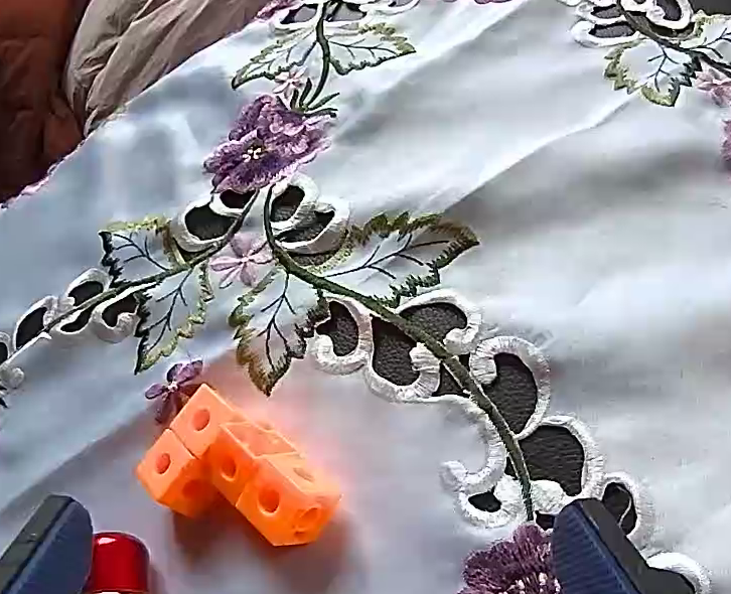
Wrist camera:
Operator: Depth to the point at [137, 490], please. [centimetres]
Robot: 20.9 cm.
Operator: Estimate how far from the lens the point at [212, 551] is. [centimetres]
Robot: 18.8 cm.
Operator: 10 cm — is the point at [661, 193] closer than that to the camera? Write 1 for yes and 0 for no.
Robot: 0
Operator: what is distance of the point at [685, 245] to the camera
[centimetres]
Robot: 18.6 cm.
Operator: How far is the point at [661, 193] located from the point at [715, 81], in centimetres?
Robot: 6.8 cm.
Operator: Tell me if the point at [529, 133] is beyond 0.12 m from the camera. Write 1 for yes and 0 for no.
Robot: 1
